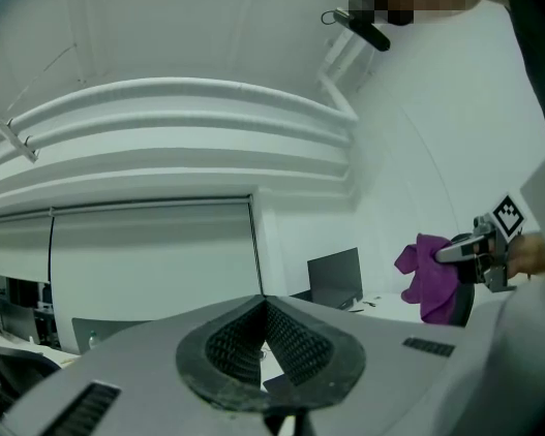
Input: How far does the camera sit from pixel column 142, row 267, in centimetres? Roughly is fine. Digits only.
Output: 84
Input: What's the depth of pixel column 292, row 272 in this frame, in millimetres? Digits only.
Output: 1061
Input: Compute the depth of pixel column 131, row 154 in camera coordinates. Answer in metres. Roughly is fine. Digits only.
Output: 0.77
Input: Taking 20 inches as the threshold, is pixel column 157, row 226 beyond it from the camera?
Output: Yes.
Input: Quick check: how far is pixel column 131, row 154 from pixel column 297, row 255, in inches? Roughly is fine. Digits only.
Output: 53
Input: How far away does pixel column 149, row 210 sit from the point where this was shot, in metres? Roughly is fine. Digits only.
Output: 0.97
